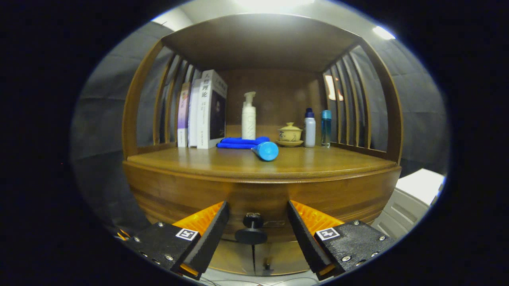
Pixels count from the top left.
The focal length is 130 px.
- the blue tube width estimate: 3.8 cm
